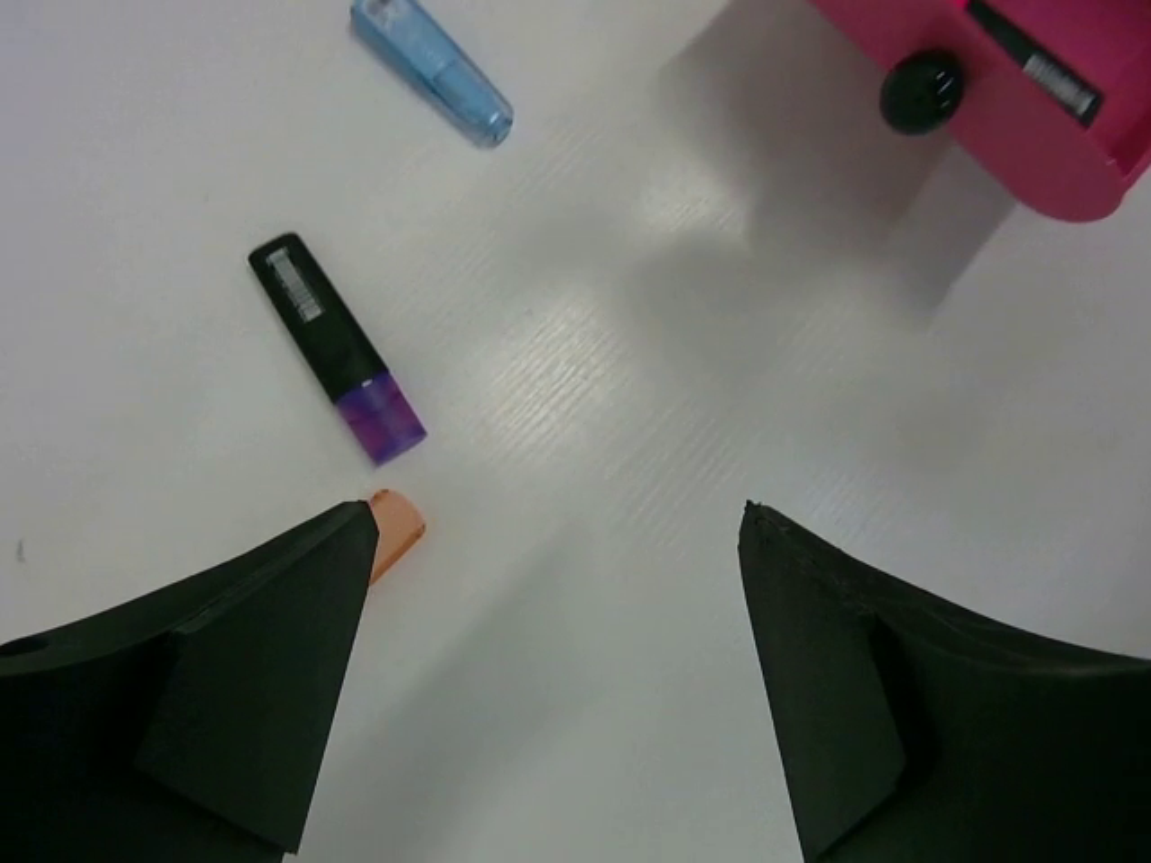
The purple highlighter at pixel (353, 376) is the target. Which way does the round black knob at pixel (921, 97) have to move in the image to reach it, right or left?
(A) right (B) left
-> (B) left
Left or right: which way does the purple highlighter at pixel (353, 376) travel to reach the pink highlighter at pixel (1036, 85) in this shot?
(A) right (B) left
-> (A) right
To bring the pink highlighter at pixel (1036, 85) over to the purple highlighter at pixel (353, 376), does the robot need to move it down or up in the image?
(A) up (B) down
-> (B) down
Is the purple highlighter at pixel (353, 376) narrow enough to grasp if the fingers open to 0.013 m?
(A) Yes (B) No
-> (B) No
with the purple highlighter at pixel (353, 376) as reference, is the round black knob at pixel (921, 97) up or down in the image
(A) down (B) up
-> (B) up
